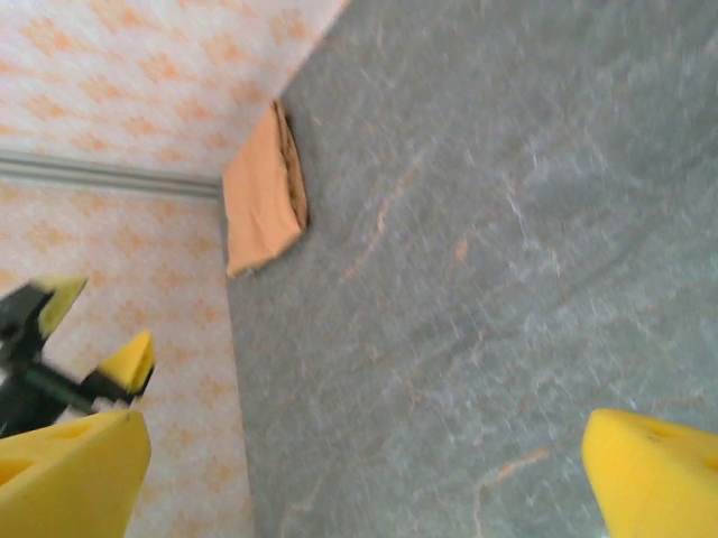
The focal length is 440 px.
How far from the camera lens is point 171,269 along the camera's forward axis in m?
0.822

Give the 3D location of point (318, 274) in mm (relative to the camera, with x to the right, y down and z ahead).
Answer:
(-58, 11, 561)

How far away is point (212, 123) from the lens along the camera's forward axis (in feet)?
2.374

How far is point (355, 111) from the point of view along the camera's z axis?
1.650 feet

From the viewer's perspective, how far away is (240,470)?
0.775 metres

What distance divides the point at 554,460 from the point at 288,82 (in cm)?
57.2

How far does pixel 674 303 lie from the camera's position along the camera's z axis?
9.96 inches

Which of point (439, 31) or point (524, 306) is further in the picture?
point (439, 31)

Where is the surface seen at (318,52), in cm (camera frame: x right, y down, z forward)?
(-6.0, -27.9, 57.1)

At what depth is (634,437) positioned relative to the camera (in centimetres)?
7.7

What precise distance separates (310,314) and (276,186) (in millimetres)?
176

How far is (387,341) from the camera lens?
1.484ft

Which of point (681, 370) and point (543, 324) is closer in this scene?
point (681, 370)

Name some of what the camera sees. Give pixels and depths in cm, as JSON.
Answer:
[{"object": "orange t-shirt", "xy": [266, 196], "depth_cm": 61.6}]

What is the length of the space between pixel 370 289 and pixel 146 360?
0.246m

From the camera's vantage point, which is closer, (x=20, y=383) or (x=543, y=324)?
(x=543, y=324)

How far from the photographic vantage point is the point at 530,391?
325 mm

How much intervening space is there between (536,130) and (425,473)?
1.032ft
